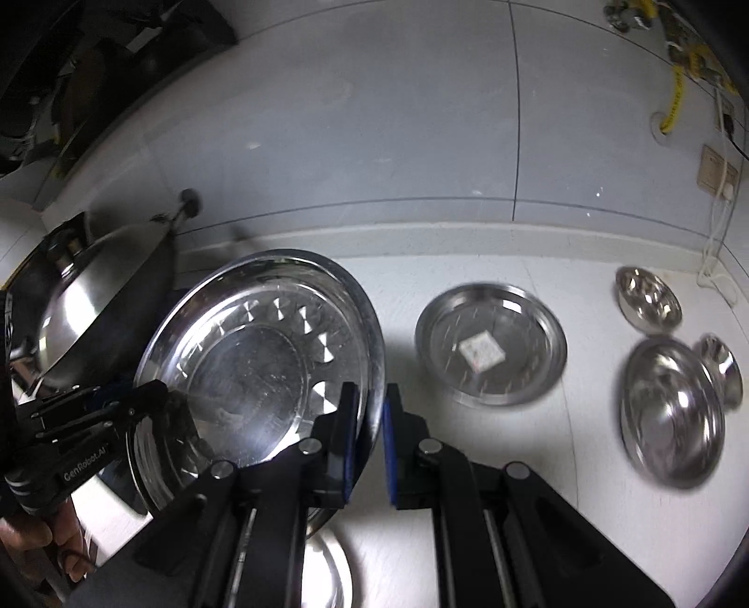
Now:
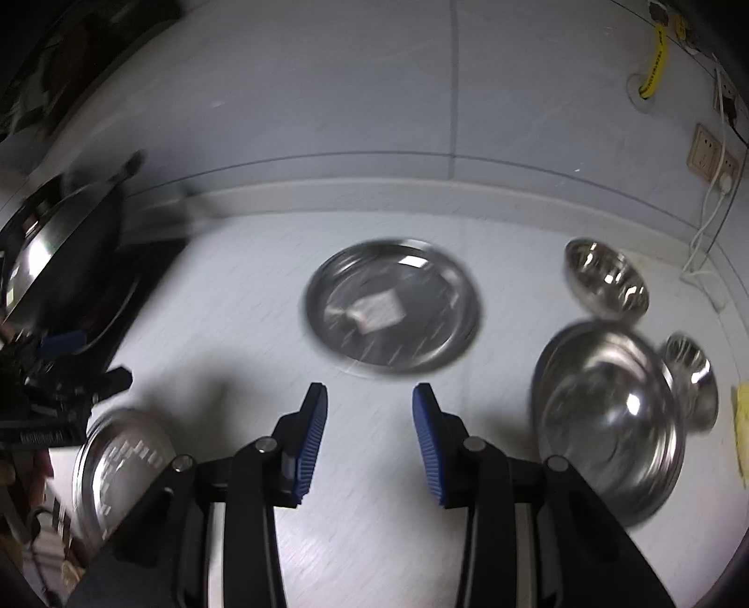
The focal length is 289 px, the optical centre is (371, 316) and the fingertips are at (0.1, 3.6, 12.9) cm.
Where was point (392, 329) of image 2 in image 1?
[500, 366]
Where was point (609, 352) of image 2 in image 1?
[662, 362]
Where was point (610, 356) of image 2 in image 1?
[663, 365]
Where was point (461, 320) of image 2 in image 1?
[551, 352]
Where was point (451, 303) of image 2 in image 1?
[539, 338]
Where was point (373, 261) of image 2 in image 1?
[467, 306]
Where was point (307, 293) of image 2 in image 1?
[420, 339]
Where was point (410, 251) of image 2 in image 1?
[500, 294]
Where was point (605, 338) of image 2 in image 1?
[658, 352]
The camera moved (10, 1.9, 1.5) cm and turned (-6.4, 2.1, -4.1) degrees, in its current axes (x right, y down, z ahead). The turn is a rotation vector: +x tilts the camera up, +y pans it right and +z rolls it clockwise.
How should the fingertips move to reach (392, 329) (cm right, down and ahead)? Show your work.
Same point in image 1: (500, 366)
Lens distortion: too large to triangulate
Depth by eye ~ 27.0 cm
Right of the camera = (x - centre x) * depth / focal length = (392 - 371) * 27.0 / 289 = 2.0 cm
Down from the camera = (y - centre y) * depth / focal length = (329 - 316) * 27.0 / 289 = 1.2 cm
Offset = (right, down, depth) - fingertips = (2.0, 1.2, 27.0) - (0.1, 3.6, 12.9) = (1.9, -2.4, 14.1) cm
Would the fingertips close on that exact spot? no
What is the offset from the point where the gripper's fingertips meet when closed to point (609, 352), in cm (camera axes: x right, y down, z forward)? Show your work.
Same point in image 1: (662, 362)
Lens distortion: too large to triangulate
Depth by eye ~ 18.9 cm
Right of the camera ~ 21.1 cm
Down from the camera ~ 3.2 cm
Offset = (right, down, depth) - fingertips = (21.1, 3.2, 18.9) - (0.1, 3.6, 12.9) = (21.0, -0.4, 6.0) cm
Would the fingertips close on that exact spot? no
